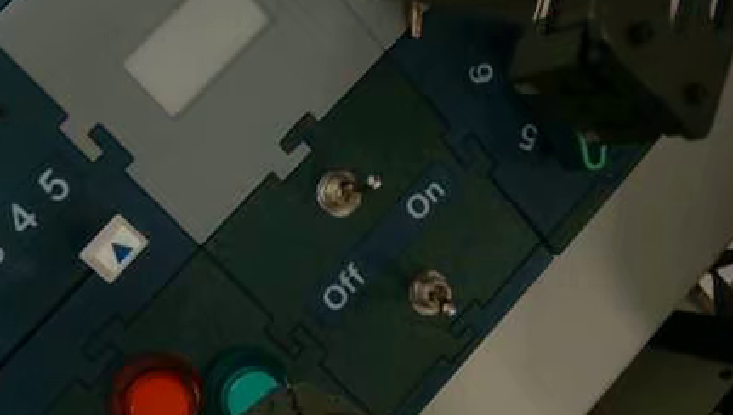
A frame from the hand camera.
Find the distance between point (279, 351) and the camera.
0.268 meters
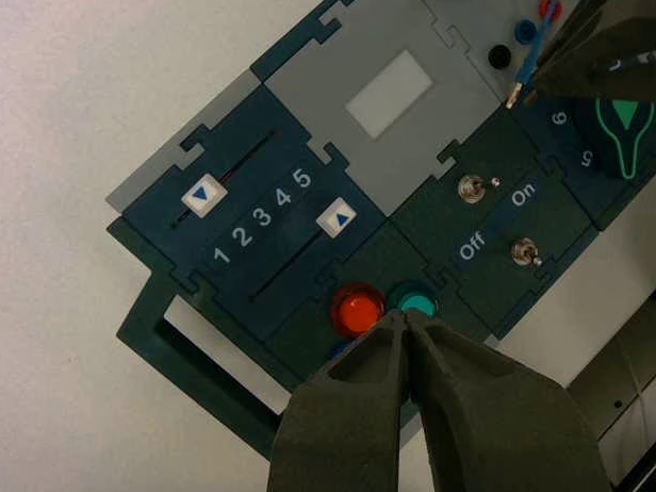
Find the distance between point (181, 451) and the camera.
0.354 meters
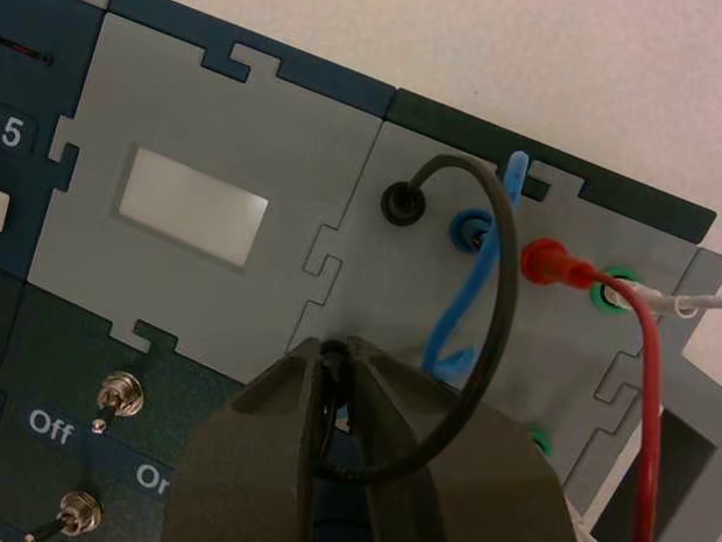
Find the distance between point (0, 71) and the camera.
0.159 meters
